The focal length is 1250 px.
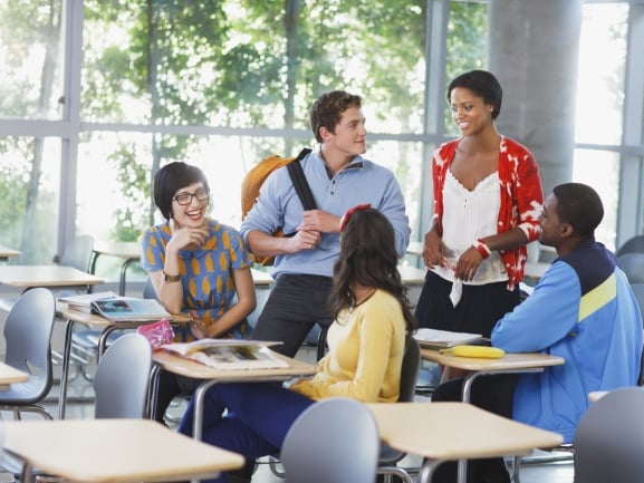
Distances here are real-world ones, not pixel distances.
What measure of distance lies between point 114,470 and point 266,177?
2.54 metres

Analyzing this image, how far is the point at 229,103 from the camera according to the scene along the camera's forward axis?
345 inches

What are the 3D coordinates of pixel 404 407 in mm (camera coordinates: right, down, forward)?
(234, 472, 3533)

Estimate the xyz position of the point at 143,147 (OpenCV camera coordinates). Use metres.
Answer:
(-1.22, -0.64, 8.54)

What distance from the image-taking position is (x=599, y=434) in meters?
3.25

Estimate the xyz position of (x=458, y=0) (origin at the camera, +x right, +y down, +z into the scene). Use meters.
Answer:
(1.05, -1.86, 9.58)

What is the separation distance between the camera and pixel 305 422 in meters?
3.00

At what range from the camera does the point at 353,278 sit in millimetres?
3950

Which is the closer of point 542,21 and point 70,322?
point 70,322

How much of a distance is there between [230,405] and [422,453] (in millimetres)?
1167

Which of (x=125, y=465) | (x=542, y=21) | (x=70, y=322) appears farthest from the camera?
(x=542, y=21)

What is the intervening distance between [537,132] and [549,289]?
4.45 meters

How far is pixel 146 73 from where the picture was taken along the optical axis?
27.7 feet

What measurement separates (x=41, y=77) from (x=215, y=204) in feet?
4.97

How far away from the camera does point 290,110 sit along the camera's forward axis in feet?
29.5

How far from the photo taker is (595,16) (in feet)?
31.1

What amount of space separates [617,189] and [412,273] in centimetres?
311

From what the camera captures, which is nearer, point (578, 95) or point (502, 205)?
point (502, 205)

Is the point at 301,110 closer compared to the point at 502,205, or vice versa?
the point at 502,205

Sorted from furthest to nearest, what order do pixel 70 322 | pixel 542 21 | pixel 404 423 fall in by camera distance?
pixel 542 21
pixel 70 322
pixel 404 423

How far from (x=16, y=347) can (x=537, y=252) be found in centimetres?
454

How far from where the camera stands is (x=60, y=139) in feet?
27.1

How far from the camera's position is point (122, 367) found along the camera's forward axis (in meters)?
3.83
